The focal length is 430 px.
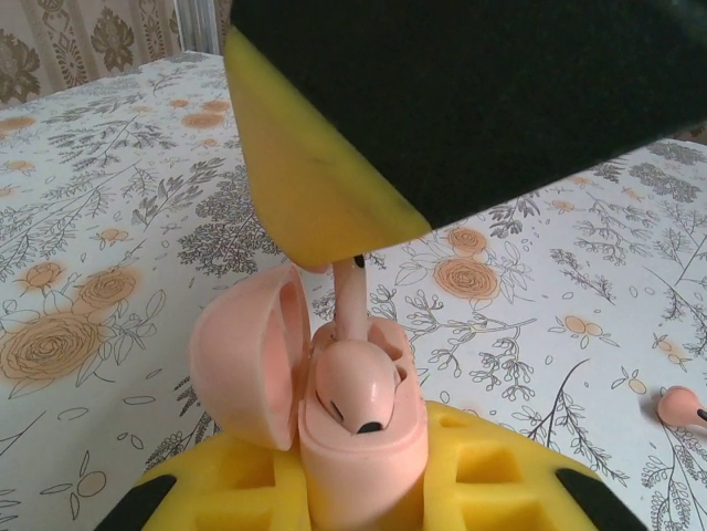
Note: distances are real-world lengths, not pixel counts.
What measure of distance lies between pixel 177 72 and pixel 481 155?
587 mm

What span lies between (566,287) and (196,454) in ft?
0.811

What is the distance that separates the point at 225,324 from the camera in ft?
0.210

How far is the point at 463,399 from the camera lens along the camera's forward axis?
19.4 centimetres

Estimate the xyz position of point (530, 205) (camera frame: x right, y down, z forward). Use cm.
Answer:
(13.7, -4.8, 33.9)

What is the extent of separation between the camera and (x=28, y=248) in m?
0.251

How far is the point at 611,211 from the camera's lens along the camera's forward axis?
34.0 cm

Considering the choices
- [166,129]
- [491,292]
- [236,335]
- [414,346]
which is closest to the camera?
[236,335]

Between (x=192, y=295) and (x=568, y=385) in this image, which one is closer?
(x=568, y=385)

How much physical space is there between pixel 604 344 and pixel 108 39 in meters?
0.628

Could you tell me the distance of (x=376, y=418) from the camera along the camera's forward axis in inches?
2.41

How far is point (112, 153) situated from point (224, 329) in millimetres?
358

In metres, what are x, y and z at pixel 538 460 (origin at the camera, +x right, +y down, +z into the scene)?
(0.027, 0.029, 0.064)

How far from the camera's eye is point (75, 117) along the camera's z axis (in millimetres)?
403

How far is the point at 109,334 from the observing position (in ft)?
0.679

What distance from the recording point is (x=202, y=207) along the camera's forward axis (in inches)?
11.80

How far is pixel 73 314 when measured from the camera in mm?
215

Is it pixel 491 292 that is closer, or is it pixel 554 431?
pixel 554 431

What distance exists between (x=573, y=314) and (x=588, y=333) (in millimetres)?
14

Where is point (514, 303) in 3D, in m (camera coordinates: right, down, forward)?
(0.090, 0.021, 0.247)

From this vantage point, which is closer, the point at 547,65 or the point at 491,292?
the point at 547,65

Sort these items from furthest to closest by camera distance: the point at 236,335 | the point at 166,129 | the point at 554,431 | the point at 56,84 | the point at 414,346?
the point at 56,84, the point at 166,129, the point at 414,346, the point at 554,431, the point at 236,335

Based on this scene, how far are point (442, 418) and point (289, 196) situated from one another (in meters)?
0.048
